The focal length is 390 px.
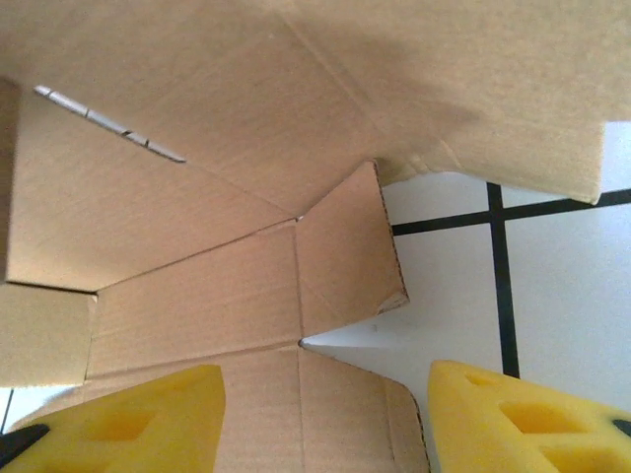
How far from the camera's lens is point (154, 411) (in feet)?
0.23

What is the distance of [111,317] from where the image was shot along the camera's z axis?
215 millimetres

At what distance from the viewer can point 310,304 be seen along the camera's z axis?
0.14 metres

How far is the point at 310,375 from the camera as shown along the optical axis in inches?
5.34

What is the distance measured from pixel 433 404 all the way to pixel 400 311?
3.7 cm

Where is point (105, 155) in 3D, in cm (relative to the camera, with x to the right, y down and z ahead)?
(-5.7, -2.3, 10.5)

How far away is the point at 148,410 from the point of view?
2.75 inches

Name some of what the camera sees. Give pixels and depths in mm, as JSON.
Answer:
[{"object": "tabletop", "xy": [562, 266], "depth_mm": 103}, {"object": "paper box", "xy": [197, 197], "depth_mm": 135}]

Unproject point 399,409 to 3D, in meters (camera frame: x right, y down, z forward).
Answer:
(0.025, 0.050, 0.116)

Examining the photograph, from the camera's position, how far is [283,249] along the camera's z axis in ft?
0.52

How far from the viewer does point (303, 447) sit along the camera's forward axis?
0.13m

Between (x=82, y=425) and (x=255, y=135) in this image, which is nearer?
(x=82, y=425)

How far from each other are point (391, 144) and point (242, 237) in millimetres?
84

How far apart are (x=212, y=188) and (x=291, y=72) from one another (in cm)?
5.7

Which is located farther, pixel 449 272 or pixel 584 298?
pixel 449 272

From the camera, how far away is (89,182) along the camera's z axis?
0.384 ft

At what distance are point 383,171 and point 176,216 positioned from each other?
0.08m

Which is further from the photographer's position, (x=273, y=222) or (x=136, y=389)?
(x=273, y=222)
